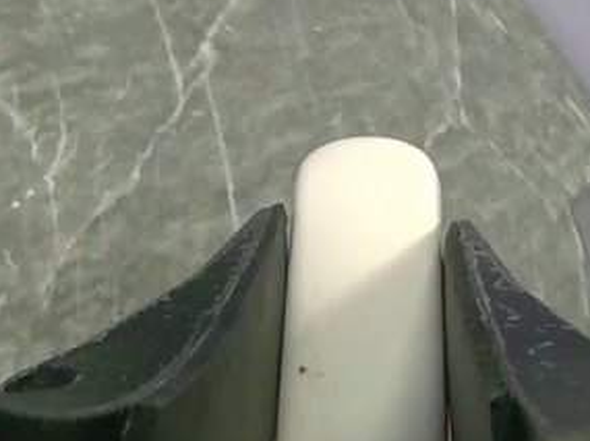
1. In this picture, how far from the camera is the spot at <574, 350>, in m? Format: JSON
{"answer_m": 0.084}
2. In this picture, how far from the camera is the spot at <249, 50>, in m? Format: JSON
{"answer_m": 0.584}
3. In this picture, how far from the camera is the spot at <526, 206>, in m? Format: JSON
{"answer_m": 0.629}
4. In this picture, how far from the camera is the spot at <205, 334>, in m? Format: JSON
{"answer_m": 0.093}
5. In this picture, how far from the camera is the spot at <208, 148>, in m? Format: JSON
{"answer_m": 0.529}
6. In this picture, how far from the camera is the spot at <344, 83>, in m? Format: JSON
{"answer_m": 0.608}
